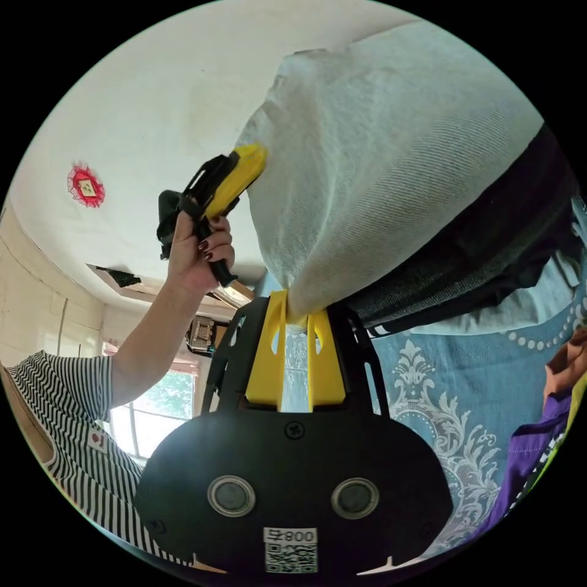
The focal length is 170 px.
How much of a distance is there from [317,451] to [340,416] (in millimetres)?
14

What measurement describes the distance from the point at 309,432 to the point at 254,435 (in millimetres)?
17

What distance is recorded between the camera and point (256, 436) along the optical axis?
0.042 m

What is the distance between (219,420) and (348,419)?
0.042 metres

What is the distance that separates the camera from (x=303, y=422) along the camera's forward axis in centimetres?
4.7

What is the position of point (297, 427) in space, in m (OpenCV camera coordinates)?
(0.000, 0.041, 0.046)

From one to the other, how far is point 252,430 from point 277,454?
0.011 metres

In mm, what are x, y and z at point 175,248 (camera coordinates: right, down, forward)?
(-158, -66, 185)

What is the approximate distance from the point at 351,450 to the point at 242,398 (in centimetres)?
4.3

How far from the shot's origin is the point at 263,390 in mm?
62

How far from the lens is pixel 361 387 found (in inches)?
2.46

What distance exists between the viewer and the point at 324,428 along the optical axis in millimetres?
45

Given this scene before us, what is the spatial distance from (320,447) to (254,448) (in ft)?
0.064

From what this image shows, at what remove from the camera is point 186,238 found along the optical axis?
184 mm

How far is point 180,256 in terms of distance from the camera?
0.190 metres

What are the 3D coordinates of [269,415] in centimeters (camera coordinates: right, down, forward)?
(-0.9, 3.8, 4.8)

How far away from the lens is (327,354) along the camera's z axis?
0.077 metres

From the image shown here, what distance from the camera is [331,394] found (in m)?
0.062
